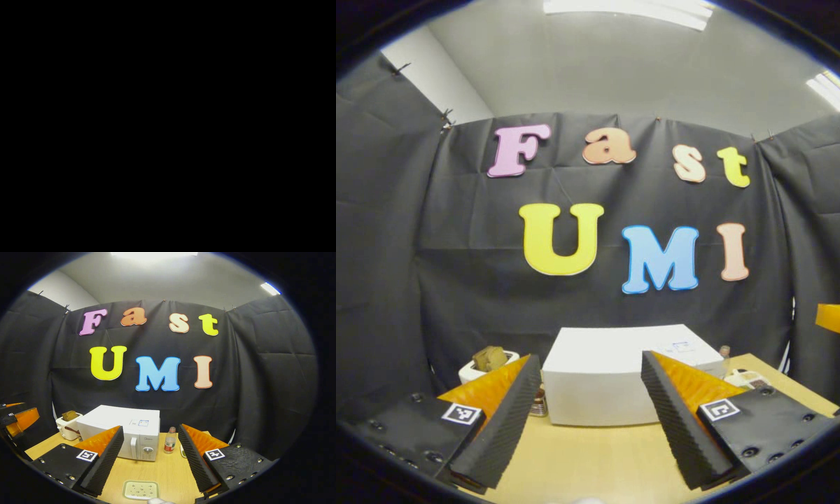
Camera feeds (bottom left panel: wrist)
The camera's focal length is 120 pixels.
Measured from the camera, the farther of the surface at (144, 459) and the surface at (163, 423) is the surface at (163, 423).
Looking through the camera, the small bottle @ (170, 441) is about 49.8 centimetres away.
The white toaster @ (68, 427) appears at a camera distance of 39.9 centimetres.
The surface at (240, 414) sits 79.5 centimetres from the camera.
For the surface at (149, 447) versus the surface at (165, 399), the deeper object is the surface at (165, 399).
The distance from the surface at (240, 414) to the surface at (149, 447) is 83.1 centimetres.
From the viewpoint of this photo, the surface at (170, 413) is 87.6 centimetres away.
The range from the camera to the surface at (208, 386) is 91.6 centimetres.
